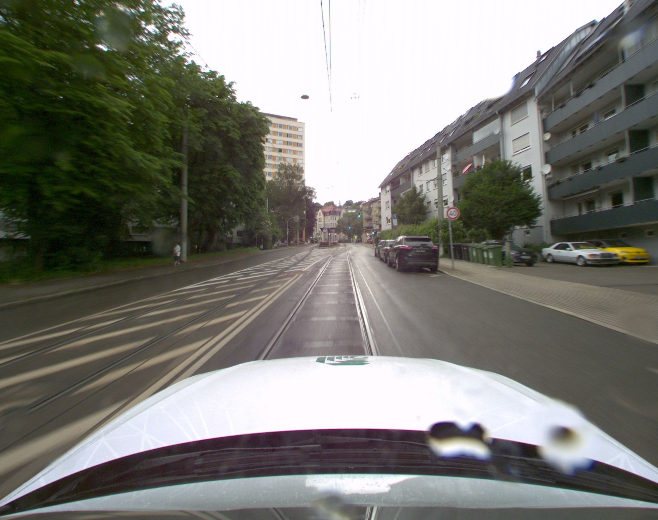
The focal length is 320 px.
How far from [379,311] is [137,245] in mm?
51113

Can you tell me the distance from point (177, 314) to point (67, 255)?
12.3m

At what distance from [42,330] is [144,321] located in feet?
5.69

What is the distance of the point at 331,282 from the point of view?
11.2 meters

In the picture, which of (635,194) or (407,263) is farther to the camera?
(635,194)

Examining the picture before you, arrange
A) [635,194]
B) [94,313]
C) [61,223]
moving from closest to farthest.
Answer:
1. [94,313]
2. [61,223]
3. [635,194]

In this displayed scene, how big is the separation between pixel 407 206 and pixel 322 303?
35524mm

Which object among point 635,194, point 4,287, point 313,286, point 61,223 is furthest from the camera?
point 635,194

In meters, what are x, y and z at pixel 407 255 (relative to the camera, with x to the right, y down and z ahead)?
(3.59, -0.25, 14.33)

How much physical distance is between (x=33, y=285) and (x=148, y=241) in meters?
39.8

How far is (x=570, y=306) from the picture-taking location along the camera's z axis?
22.8 ft

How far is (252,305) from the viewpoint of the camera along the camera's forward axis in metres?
7.78

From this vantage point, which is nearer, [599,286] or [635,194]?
[599,286]

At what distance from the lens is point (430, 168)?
137 ft

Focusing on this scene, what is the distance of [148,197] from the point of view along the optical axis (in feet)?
48.1

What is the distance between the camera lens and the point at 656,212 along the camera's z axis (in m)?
16.2

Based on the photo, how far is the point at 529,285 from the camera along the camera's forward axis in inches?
381

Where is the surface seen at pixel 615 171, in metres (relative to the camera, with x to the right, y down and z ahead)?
(17.36, -5.27, 18.43)

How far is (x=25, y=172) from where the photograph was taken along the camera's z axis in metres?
11.5

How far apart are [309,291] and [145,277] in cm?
955

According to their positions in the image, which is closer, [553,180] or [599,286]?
[599,286]

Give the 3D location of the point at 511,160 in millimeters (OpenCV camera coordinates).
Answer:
(13687, -7413, 23019)

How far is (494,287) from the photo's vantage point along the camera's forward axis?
996cm
